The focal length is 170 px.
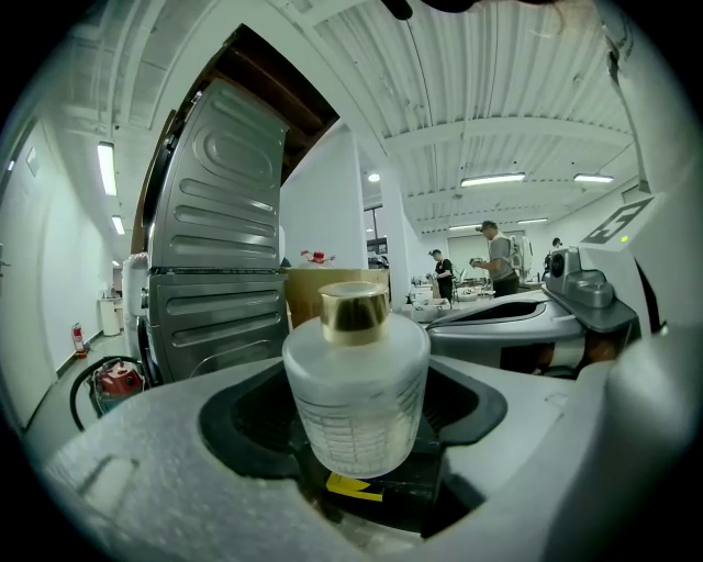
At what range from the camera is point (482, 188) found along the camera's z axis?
2.812m

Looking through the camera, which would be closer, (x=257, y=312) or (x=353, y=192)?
(x=257, y=312)

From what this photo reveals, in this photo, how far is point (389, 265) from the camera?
212.4 centimetres

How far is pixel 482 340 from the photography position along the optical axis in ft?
0.264

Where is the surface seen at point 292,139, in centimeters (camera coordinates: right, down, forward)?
(-59.6, -137.0, 130.6)

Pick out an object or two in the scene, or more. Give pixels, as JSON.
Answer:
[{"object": "frosted glass bottle", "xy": [358, 391]}]

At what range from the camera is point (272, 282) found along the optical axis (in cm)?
64.3

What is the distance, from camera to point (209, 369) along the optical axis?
37.9 cm

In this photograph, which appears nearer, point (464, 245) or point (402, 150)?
point (402, 150)

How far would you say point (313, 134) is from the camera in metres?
1.383

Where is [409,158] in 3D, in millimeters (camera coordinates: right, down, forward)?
(874, -1858, 2174)

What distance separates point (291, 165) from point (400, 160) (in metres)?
1.694

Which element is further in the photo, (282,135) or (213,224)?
(282,135)

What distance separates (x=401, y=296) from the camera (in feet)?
6.714

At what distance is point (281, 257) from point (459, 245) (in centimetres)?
550.2

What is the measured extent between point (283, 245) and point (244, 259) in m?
0.235

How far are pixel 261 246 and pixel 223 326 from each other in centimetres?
32.9

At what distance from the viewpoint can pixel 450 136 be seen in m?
1.446
